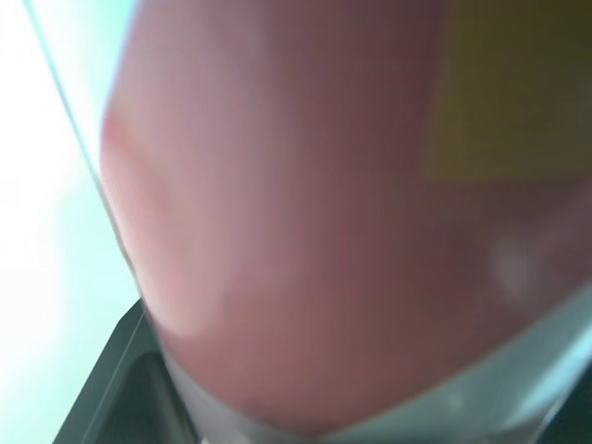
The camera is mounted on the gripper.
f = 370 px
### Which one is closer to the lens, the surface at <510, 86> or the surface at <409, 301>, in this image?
The surface at <409, 301>

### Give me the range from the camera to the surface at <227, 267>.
Approx. 8.0 cm

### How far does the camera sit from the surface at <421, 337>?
Approx. 7.2 cm

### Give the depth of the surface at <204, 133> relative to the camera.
Approx. 8.8 cm

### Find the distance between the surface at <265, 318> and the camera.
Approx. 7.0 cm

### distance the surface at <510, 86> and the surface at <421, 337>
Approx. 8.1 cm

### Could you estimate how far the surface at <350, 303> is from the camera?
Approx. 7.0 cm

